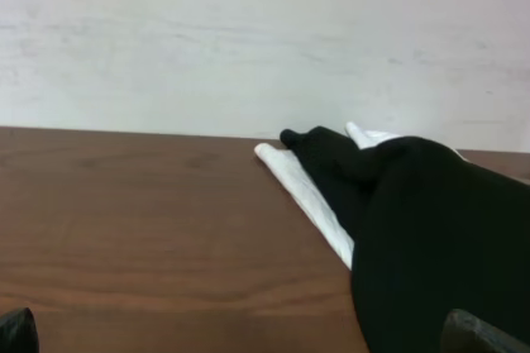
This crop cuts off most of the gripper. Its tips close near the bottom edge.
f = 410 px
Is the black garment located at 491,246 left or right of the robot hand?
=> right
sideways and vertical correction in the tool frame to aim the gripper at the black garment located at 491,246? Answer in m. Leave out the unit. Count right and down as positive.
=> (0.231, 0.127)
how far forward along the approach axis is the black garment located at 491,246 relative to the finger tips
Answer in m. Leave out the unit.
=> 0.248
